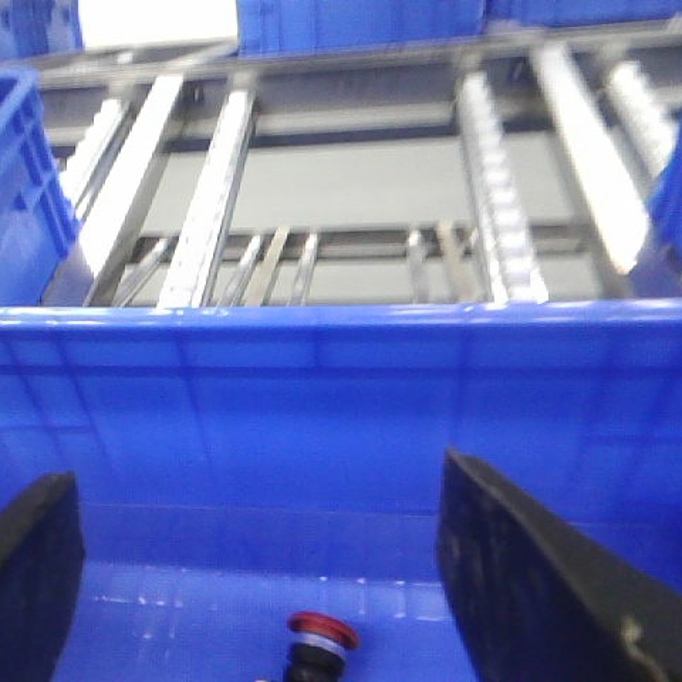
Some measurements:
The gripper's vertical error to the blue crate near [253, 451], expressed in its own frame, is 139 mm down.
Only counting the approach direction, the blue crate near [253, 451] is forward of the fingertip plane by 254 mm.
